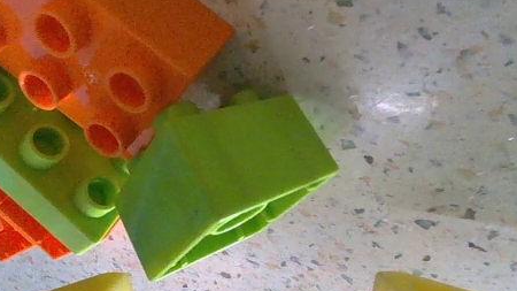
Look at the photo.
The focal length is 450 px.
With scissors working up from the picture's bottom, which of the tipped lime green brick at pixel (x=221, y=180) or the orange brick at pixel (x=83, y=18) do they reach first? The tipped lime green brick
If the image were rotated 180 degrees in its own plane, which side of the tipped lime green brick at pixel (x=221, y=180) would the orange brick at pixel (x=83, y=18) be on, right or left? Right
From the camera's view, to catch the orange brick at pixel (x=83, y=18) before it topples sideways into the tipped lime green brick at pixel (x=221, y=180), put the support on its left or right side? Right
